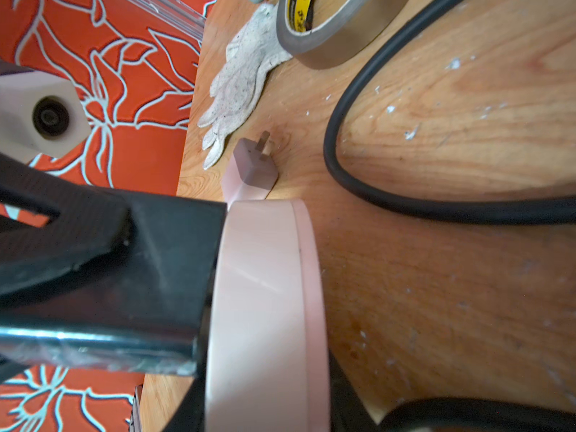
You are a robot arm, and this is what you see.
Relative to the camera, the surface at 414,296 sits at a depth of 9.8 cm.
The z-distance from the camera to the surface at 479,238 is 8.6 cm.
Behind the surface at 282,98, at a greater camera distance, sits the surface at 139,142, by 27.3 cm.
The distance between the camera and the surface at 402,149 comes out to 11.2 cm.
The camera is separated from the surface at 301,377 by 6.2 cm.
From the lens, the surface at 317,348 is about 6.5 cm away.
